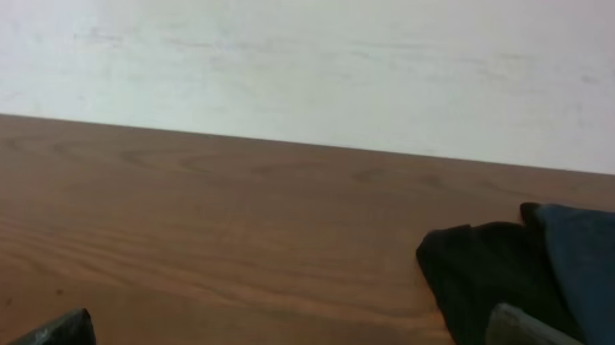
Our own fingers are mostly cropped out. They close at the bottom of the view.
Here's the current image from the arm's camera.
What depth would a depth sensor at the camera report for the black garment located at <485, 264>? Round it. Spell it out. Thirty-six centimetres
The black garment located at <485, 264> sideways from the fingers: how far? Round it. Spell it out. Right by eighteen centimetres
